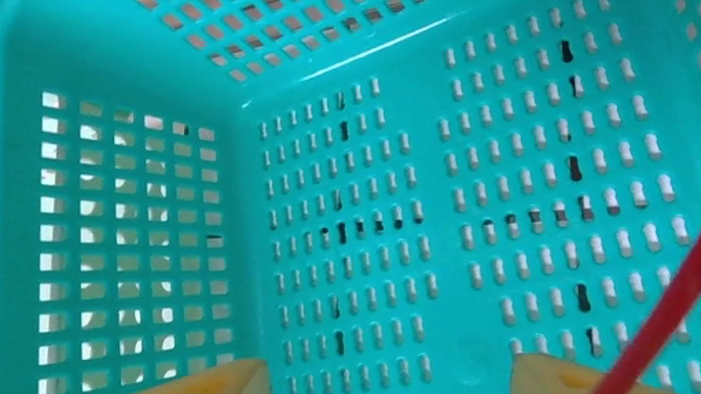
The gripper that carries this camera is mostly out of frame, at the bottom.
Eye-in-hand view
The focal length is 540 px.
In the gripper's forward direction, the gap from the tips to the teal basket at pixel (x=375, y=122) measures 6 inches.
